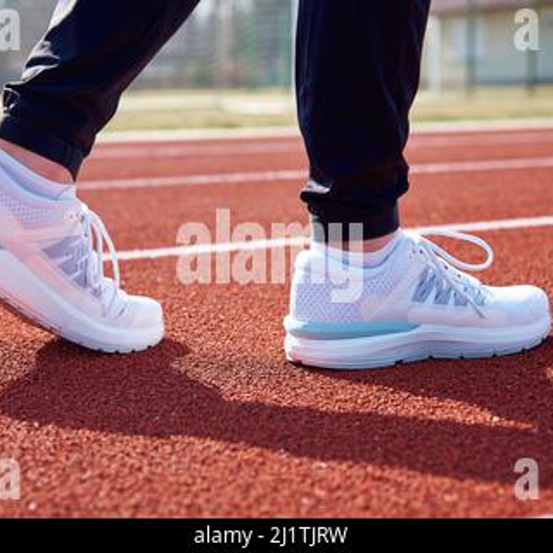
Q1. The white sneaker @ (x=408, y=308) — how long is it, in feet?
A1. 0.9 ft

Q2. Estimate the distance between the camera and the white sneaker @ (x=408, y=308). Give it in feet.
A2. 5.1 ft

Q3. How far is the white sock @ (x=26, y=175) located from the white sneaker @ (x=408, y=308), in feet?
A3. 1.4 ft

